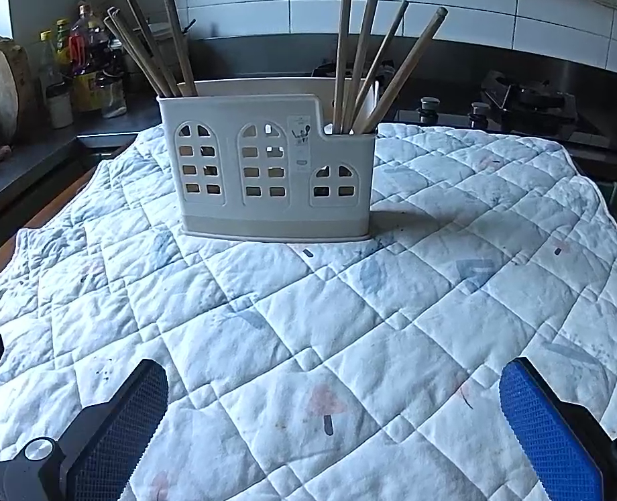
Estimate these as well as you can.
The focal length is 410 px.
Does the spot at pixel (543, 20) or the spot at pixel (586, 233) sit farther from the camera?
The spot at pixel (543, 20), by depth.
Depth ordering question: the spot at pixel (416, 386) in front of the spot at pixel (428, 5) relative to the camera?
Yes.
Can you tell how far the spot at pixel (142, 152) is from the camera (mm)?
Close to 615 mm.
